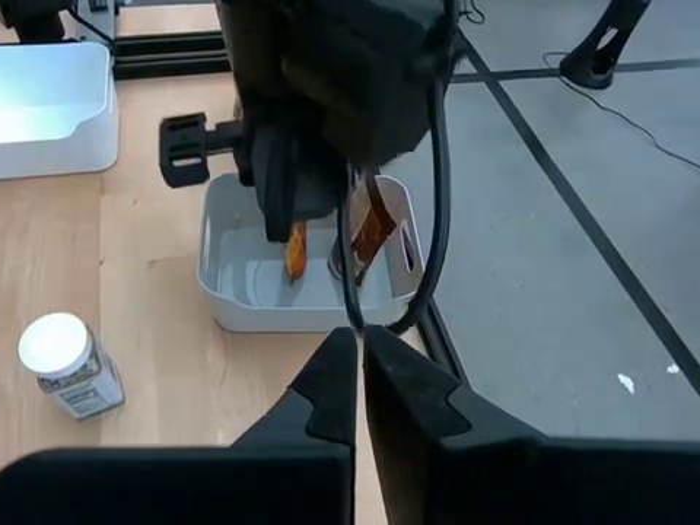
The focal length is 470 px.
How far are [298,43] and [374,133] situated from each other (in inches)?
2.20

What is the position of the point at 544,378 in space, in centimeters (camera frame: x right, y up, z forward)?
(54.9, -33.0, 139.5)

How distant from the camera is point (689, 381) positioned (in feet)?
4.80

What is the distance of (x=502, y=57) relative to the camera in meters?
2.31

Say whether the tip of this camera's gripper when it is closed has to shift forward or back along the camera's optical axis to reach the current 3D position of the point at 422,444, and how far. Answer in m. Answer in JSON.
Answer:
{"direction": "back", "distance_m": 0.048}

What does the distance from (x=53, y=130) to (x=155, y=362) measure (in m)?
0.34

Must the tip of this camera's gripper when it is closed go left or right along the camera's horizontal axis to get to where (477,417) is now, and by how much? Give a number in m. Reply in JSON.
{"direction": "right", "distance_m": 0.018}

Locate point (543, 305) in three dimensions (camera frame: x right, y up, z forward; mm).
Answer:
(600, -135, 1540)

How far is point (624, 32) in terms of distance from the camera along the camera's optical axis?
215.2cm

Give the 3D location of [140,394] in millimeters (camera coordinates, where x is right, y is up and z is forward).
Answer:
(-183, -115, 395)

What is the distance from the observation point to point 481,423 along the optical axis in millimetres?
65

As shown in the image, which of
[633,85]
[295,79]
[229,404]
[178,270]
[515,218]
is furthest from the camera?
[633,85]

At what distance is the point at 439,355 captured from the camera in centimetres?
44.7

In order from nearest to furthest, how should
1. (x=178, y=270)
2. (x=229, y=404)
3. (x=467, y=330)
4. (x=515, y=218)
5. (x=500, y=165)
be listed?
(x=229, y=404) → (x=178, y=270) → (x=467, y=330) → (x=515, y=218) → (x=500, y=165)

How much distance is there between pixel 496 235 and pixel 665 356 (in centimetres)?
60.6

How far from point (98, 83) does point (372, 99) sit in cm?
49.7

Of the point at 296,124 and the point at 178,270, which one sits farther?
the point at 178,270

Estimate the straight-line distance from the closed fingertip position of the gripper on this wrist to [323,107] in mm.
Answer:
153

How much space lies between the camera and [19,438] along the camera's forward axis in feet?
1.18

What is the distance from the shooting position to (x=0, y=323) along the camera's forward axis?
40.7 centimetres

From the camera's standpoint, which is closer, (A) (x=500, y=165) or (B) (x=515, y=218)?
(B) (x=515, y=218)

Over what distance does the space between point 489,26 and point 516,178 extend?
3.502 ft

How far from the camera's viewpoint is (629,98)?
7.429 feet

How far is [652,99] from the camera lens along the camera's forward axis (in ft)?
7.48

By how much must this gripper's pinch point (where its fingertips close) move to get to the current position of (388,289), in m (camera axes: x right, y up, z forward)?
(0.038, -0.009, 0.384)

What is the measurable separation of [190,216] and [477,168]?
152.8cm

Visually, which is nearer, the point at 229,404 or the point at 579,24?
the point at 229,404
